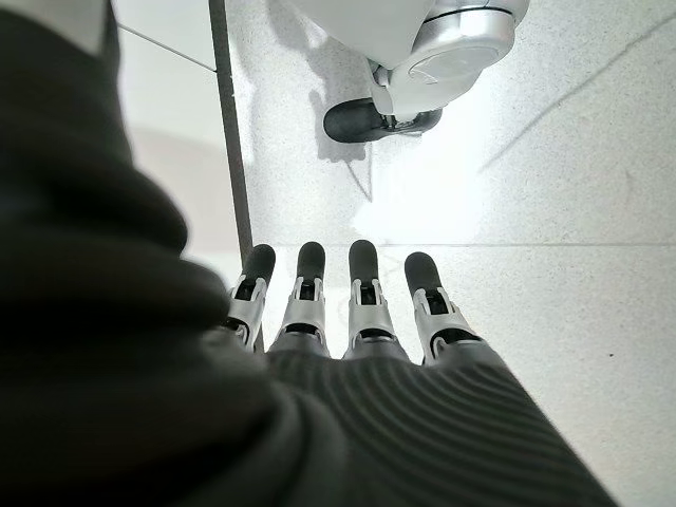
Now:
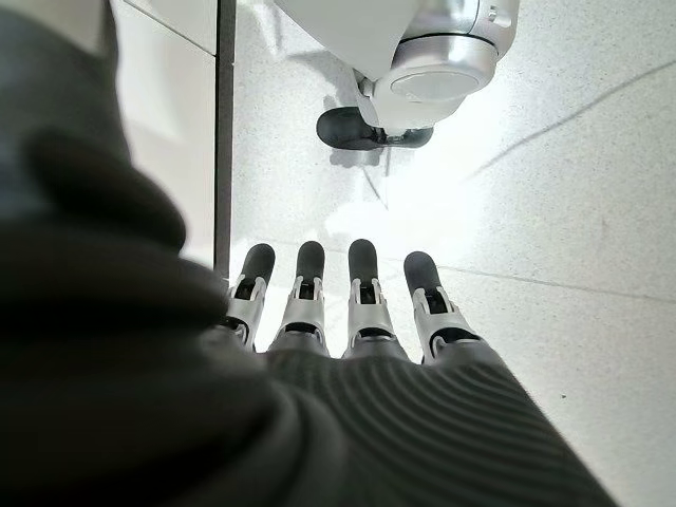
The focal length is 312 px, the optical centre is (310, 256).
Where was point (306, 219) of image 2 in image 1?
[326, 218]
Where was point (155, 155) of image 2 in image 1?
[177, 179]
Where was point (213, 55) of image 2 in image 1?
[214, 71]
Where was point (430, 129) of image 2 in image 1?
[440, 110]
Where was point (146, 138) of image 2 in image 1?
[167, 165]
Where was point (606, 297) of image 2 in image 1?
[641, 249]
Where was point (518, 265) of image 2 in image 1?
[547, 231]
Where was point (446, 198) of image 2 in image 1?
[464, 175]
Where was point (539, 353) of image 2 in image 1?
[581, 315]
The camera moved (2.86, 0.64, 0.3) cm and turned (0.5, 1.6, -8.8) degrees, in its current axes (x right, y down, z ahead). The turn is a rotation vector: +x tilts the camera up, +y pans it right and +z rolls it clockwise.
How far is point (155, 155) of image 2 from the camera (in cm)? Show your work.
In image 1: (177, 179)
Lens distortion: small
With the camera's turn undone = (177, 179) rotated by (-0.5, -1.6, 8.8) degrees = (180, 161)
Shift in x = 180 - 155 = 25 px
Pixels from centre = 180 - 310 = -130 px
Depth = (focal length · move right - pixels from centre · move ahead) / shift = (312 · 2.86 - (-130) · 0.3) / 25 = (892.32 - (-39)) / 25 = 931.32 / 25 = 37.3 cm
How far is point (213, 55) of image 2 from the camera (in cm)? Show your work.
In image 1: (214, 71)
Lens distortion: small
With the camera's turn undone = (214, 71) rotated by (-0.5, -1.6, 8.8) degrees = (234, 60)
Shift in x = 234 - 213 = 21 px
Pixels from centre = 234 - 310 = -76 px
Depth = (focal length · move right - pixels from centre · move ahead) / shift = (312 · 2.86 - (-76) · 0.3) / 21 = (892.32 - (-22.8)) / 21 = 915.12 / 21 = 43.6 cm
